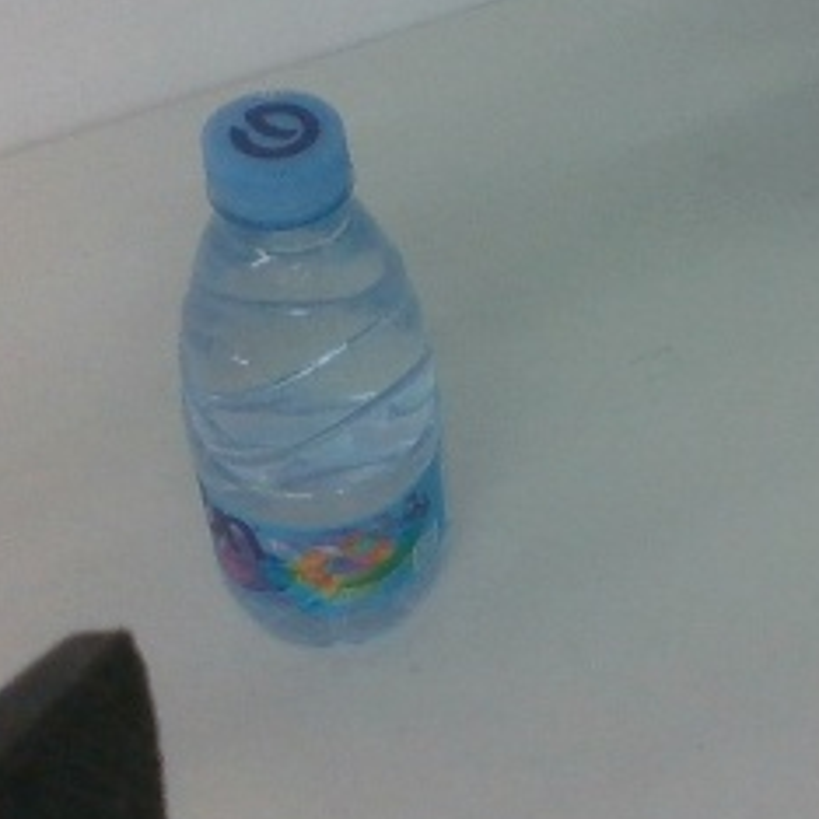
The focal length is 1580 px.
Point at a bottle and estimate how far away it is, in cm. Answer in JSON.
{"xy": [316, 376], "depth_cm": 37.9}
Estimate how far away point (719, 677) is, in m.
0.47
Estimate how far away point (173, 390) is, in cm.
54.9
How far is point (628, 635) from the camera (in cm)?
47.6
